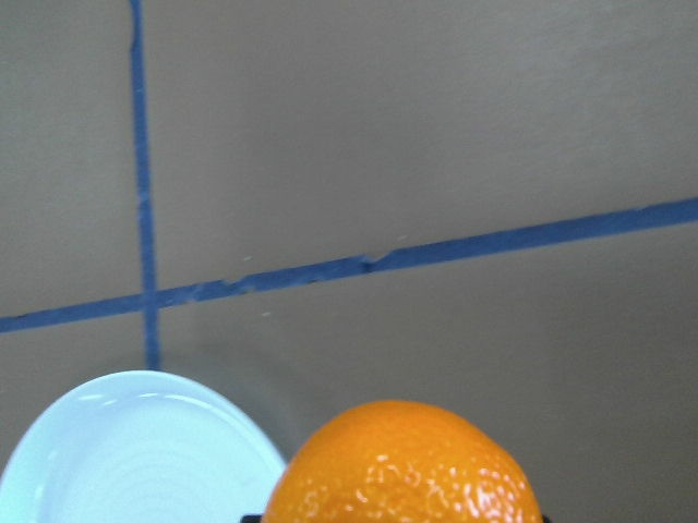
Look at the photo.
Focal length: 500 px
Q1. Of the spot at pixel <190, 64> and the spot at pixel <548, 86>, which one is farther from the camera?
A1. I think the spot at pixel <190, 64>.

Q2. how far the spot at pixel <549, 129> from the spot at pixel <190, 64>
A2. approx 8.2 inches

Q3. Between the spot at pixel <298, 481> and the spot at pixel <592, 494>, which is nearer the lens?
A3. Should be the spot at pixel <298, 481>.

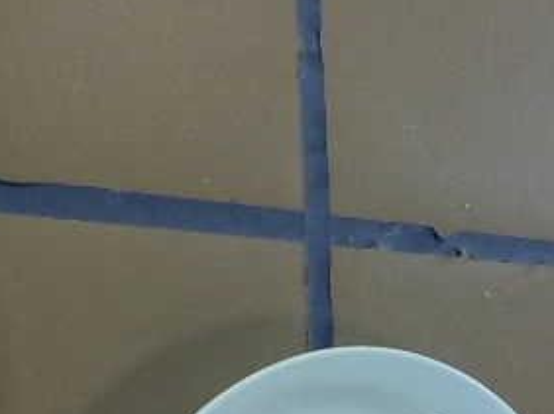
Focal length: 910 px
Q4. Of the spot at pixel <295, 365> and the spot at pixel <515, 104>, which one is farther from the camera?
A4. I think the spot at pixel <515, 104>.

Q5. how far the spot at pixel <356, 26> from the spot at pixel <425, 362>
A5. approx 4.5 inches

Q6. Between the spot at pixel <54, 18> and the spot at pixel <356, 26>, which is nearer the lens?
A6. Should be the spot at pixel <54, 18>.

